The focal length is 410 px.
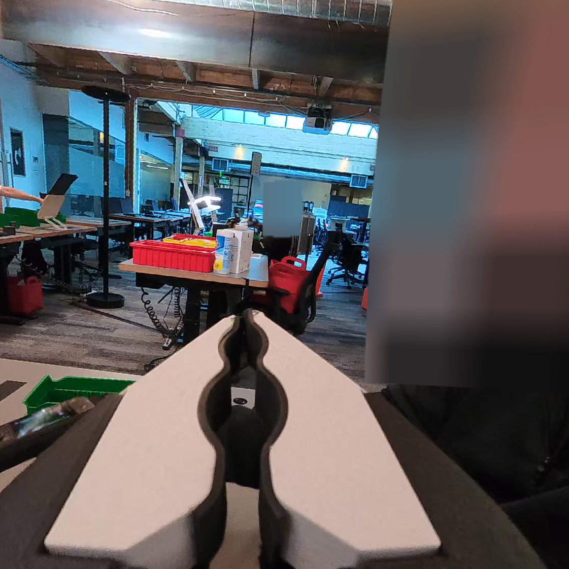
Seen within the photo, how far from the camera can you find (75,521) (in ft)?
0.190

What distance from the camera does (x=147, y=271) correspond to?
2031mm

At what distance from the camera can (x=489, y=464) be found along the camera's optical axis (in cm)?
37.1

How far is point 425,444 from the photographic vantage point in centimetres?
8.0

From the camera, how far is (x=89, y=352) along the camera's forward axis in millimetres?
2779

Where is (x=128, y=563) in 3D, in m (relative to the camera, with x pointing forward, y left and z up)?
(0.053, 0.024, -0.042)

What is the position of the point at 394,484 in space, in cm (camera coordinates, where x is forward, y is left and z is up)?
(7.0, -1.9, -3.6)

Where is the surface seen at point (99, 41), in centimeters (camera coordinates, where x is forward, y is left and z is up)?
(428.1, 181.6, 225.8)

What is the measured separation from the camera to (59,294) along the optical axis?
428.7 cm

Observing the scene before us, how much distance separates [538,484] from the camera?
32.8 cm

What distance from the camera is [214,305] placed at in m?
3.053

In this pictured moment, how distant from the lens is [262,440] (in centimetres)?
41.1
